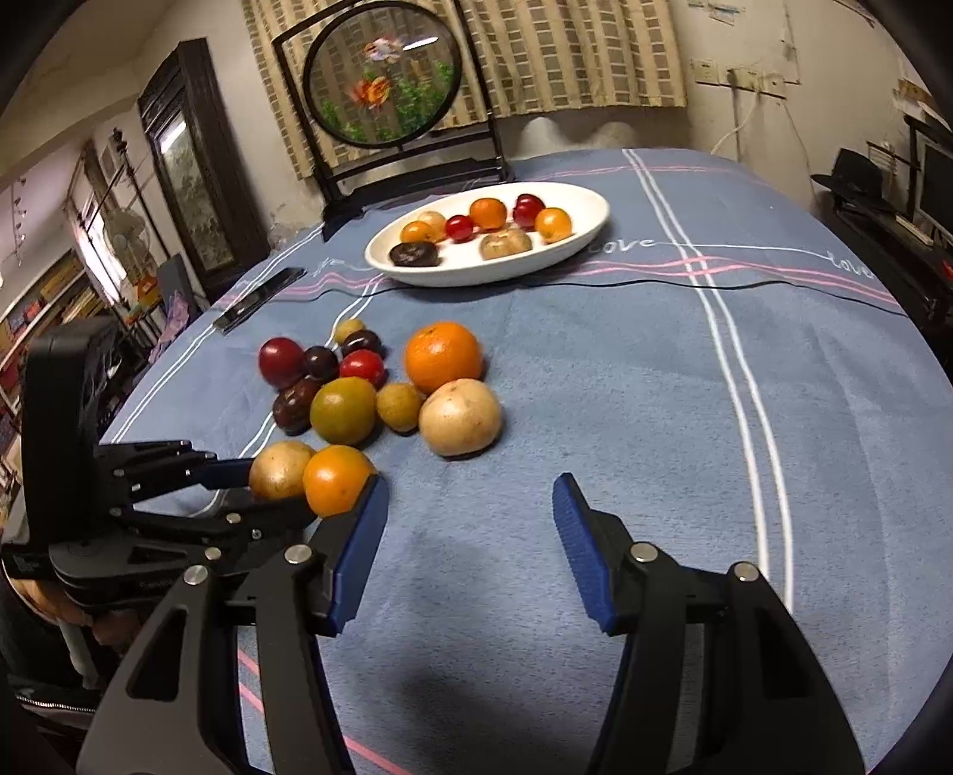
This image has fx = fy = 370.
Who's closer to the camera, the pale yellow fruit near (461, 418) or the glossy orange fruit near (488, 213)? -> The pale yellow fruit
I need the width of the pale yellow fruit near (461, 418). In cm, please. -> 4 centimeters
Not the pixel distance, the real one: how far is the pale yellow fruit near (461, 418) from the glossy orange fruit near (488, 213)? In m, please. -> 0.28 meters
